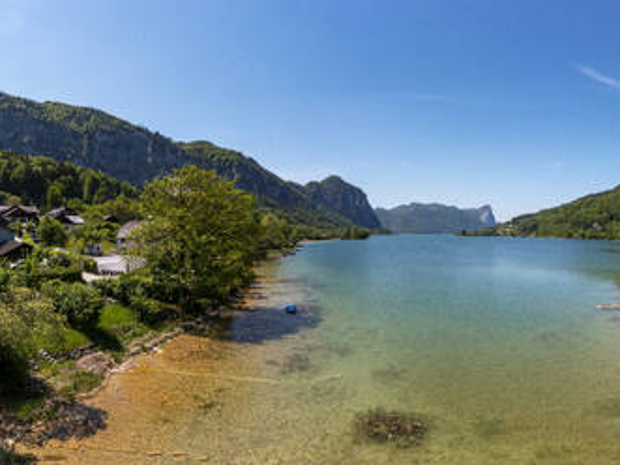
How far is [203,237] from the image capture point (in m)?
35.3

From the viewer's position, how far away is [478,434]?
15.9m

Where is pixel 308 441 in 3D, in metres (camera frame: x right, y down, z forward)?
(0.09, 7.34, 16.42)

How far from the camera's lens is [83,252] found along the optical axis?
72.9m

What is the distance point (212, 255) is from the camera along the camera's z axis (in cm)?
3764

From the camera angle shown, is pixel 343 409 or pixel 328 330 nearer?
pixel 343 409

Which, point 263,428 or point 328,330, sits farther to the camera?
point 328,330

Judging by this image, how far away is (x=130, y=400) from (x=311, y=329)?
14.9m

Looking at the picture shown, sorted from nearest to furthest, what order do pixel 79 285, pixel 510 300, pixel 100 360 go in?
pixel 100 360 < pixel 79 285 < pixel 510 300

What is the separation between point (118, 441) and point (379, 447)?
29.0 ft

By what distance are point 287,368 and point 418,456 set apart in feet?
36.8

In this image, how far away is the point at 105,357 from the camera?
25.8 meters

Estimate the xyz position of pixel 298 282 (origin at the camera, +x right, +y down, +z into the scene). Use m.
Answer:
(-0.85, 6.37, 60.35)

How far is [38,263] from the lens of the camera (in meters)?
43.6

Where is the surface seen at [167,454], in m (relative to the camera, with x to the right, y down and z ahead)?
(-4.38, 7.20, 16.09)

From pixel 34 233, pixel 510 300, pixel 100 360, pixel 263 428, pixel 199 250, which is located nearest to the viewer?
pixel 263 428

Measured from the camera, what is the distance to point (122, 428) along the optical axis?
59.7 feet

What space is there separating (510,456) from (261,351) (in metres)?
16.9

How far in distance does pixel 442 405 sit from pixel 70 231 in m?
83.2

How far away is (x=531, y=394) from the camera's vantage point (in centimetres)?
1921

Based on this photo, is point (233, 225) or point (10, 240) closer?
point (233, 225)

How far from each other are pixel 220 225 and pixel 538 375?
83.3 ft

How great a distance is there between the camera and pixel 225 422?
18.3 meters
